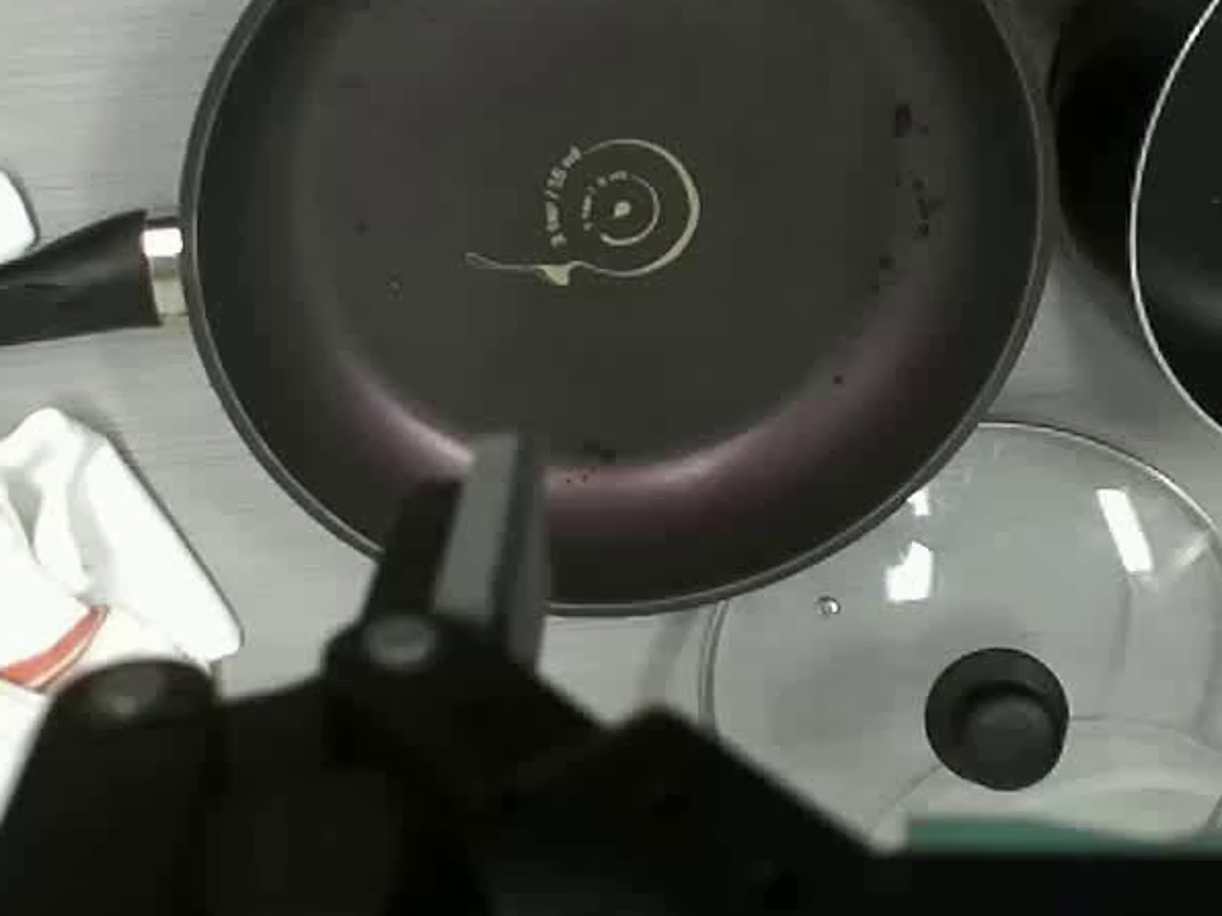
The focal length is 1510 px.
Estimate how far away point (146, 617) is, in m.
0.607
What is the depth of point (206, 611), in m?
0.618
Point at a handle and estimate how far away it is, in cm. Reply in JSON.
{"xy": [85, 284], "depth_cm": 52.2}
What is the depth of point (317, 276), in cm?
56.8
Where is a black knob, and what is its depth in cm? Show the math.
Position in the image: (999, 701)
Opposite edges: (928, 694), (1063, 739)
Size in the image = sqrt((1063 - 928)^2 + (739 - 694)^2) = 142 px
True size: about 5.7 cm
Distance from the camera = focal length * true size / size in the image = 1510 * 5.7 / 142 = 60.6 cm
